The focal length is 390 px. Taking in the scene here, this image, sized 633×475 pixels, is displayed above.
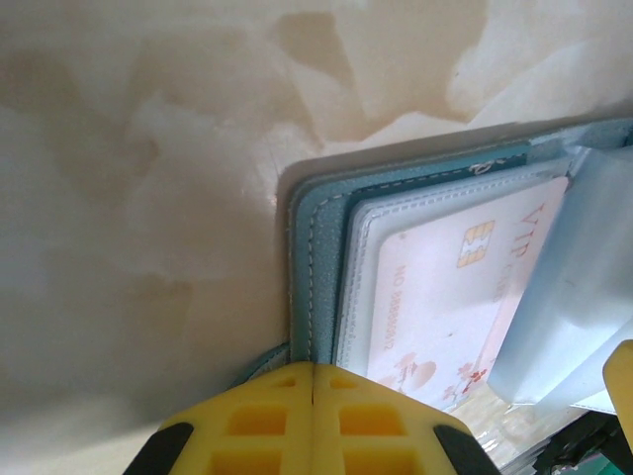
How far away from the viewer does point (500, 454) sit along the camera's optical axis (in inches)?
10.47

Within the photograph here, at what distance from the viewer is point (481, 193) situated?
0.272 ft

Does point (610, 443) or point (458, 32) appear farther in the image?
point (610, 443)

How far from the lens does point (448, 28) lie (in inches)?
2.64

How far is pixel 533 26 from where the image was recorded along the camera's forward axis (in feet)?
0.249

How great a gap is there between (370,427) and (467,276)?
0.044 metres

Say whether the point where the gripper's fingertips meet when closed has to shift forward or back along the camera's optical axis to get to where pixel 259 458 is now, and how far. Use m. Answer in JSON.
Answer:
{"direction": "back", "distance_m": 0.035}

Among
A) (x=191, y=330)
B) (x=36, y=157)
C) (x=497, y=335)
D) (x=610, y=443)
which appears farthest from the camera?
(x=610, y=443)

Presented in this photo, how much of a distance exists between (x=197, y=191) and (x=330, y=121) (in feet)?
0.083

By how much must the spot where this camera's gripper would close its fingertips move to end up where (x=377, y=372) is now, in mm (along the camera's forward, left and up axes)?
(7, -17, 0)

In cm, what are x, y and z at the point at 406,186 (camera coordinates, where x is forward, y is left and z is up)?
(7.6, -1.9, 1.1)

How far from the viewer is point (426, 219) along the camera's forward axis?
78 mm

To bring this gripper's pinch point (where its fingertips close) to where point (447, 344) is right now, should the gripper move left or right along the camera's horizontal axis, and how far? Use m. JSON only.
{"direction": "right", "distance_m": 0.038}

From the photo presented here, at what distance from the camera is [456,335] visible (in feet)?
0.361

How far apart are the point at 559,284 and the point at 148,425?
11.4 cm

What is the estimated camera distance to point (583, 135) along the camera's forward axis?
3.83 inches

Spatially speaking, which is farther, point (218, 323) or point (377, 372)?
point (377, 372)

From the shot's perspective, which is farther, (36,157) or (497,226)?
(497,226)

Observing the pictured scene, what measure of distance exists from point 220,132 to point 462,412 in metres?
0.174

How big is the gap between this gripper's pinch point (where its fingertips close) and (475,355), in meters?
0.061

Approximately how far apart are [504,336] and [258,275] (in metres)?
0.095

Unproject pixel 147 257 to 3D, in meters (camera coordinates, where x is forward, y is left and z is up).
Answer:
(0.064, 0.027, -0.003)

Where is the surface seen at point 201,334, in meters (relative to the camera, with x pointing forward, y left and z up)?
(0.078, 0.022, -0.019)

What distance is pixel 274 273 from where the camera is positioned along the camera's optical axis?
78 millimetres

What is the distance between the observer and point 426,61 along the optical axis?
6.9 cm

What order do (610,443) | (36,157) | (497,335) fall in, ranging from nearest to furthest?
1. (36,157)
2. (497,335)
3. (610,443)

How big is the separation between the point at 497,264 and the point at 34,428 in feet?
0.351
